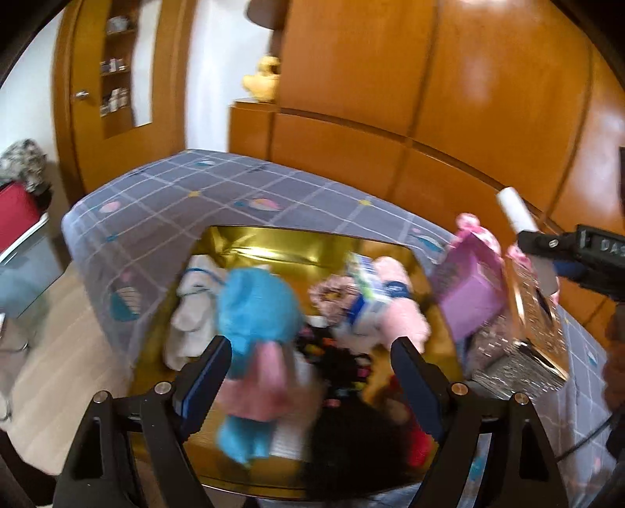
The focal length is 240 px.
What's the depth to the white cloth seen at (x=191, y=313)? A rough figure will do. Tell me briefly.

Estimated at 20 cm.

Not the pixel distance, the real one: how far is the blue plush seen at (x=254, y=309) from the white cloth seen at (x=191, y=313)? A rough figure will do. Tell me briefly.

Straight line: 8 cm.

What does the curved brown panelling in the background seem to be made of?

It seems to be made of polished wood.

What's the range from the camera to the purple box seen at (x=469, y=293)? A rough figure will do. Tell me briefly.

Roughly 21 cm from the viewpoint.

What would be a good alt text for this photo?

A robot gripper reaches over a gold tray of socks and small items on a patterned blue-grey cloth.

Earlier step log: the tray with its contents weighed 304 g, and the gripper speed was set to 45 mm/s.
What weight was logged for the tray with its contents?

The logged weight was 304 g.

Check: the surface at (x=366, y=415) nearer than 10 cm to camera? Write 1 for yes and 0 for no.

0

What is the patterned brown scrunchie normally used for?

Tying up hair

